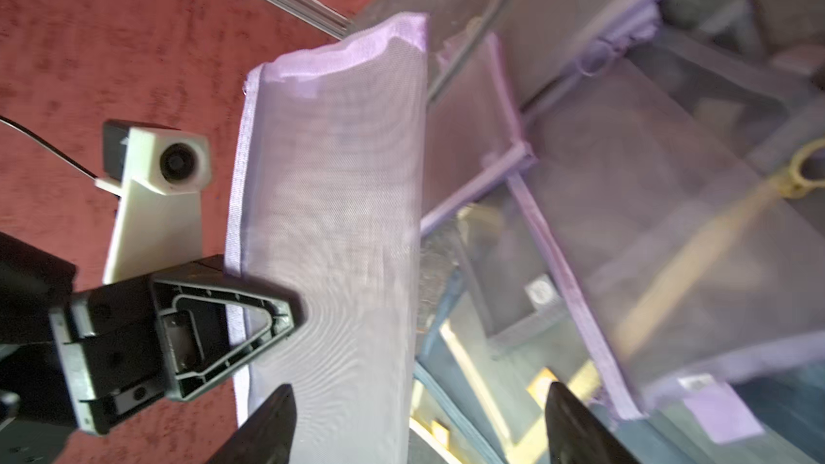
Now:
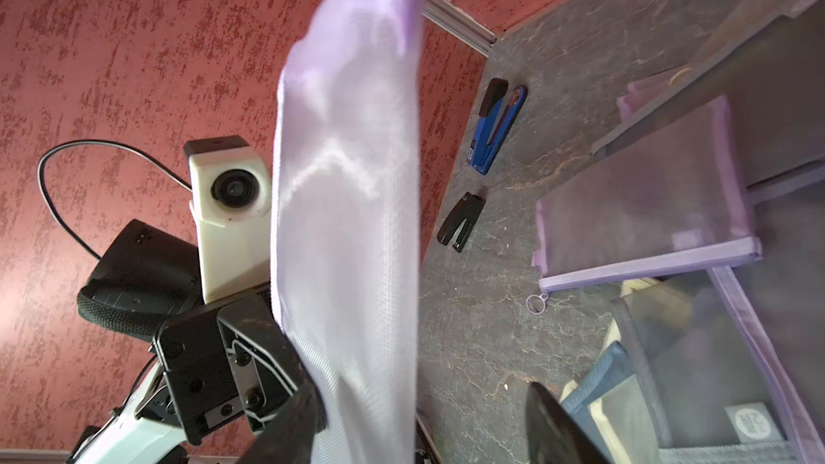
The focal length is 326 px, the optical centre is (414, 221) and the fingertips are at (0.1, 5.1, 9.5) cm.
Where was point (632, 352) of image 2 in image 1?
[464, 268]
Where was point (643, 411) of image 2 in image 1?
[475, 316]
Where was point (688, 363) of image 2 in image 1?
[501, 262]
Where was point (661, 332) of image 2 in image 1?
[482, 243]
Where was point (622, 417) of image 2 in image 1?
[466, 330]
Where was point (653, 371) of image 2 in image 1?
[477, 277]
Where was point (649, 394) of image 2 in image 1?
[477, 297]
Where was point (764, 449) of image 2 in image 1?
[549, 309]
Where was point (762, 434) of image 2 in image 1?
[547, 298]
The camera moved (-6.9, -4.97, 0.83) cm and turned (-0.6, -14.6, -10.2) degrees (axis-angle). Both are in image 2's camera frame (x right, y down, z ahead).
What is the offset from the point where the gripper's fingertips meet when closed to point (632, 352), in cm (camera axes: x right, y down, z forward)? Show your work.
Match in image 1: (464, 268)
Lens distortion: small
Corrected for the turn = (464, 268) rotated by (0.6, 14.6, 10.2) degrees = (544, 284)
Shift in x = 544 − 632 = -88 px
Pixels from centre = 544 − 414 = 130 px
Depth = (focal length × move right − pixels from centre × move ahead) / shift = (326 × (-6.9) − 130 × 0.83) / (-88) = (-2249.4 − 107.9) / (-88) = -2357.3 / (-88) = 26.8 cm
Right of the camera ≈ 18.0 cm
Down from the camera ≈ 10.1 cm
Offset = (right, down, depth) − fingertips = (18.0, 10.1, 26.8) − (0.1, 5.1, 9.5) = (17.9, 5.0, 17.3) cm
If I closed now, would that point be between the fingertips? no
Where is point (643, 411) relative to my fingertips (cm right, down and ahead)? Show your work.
Match in image 1: (475, 316)
Lens distortion: small
Corrected for the turn = (475, 316) rotated by (0.6, 14.6, 10.2) degrees = (547, 337)
Shift in x = 547 − 643 = -96 px
Pixels from centre = 547 − 414 = 133 px
Depth = (focal length × move right − pixels from centre × move ahead) / shift = (326 × (-6.9) − 133 × 0.83) / (-96) = (-2249.4 − 110.39) / (-96) = -2359.79 / (-96) = 24.6 cm
Right of the camera ≈ 17.3 cm
Down from the camera ≈ 13.4 cm
Offset = (right, down, depth) − fingertips = (17.3, 13.4, 24.6) − (0.1, 5.1, 9.5) = (17.2, 8.3, 15.1) cm
If I closed now, would that point be between the fingertips? no
